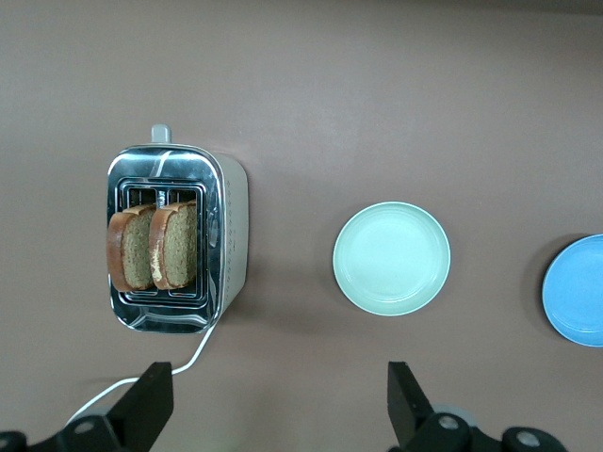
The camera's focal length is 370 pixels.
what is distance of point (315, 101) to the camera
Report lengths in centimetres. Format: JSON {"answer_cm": 61.3}
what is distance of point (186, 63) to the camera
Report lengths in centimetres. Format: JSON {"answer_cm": 61.2}
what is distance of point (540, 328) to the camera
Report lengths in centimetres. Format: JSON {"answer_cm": 64.8}
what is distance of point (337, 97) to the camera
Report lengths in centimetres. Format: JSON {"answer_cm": 61.1}
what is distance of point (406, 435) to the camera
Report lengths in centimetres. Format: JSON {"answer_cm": 12.0}
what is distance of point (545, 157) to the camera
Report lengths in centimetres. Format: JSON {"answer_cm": 61.0}
